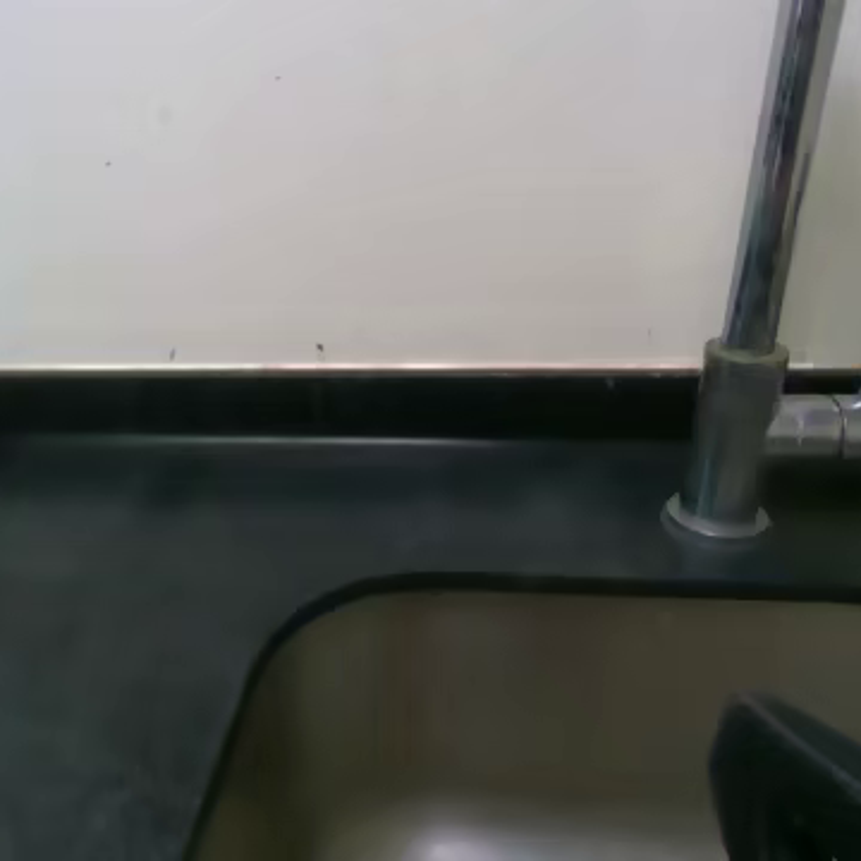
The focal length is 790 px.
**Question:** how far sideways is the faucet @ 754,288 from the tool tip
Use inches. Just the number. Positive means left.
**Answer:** -7.2

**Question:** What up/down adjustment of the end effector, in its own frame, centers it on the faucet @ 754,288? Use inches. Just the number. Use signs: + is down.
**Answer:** 1.1

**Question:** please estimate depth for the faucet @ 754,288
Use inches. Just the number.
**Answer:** 13.6

